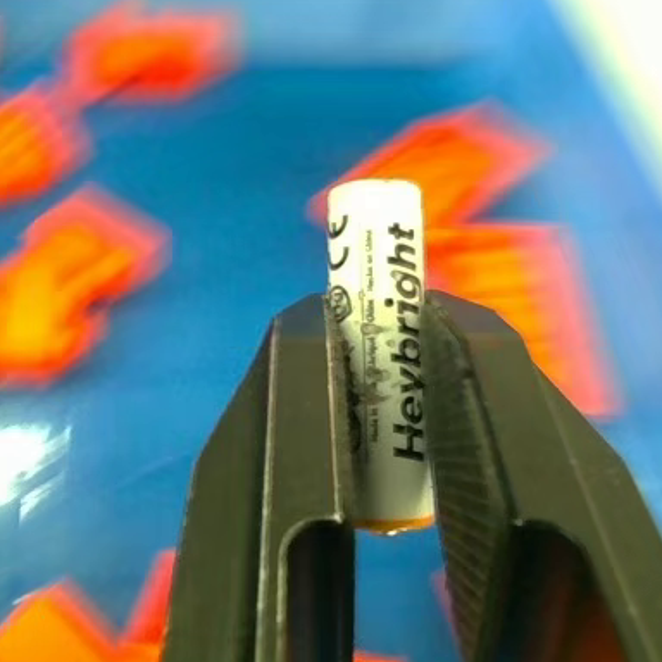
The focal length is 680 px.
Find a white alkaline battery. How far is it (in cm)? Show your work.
Location: (376, 216)
Edge pixels: (373, 179), (385, 529)
Apparent size = √((385 - 373)² + (529 - 179)²) = 350 px
Actual size ≈ 4.7 cm
Distance from the camera = focal length × actual size / apparent size = 680 × 4.7 / 350 = 9.1 cm
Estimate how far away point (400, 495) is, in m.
0.084
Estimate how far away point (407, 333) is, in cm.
9.0
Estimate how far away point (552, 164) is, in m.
0.205
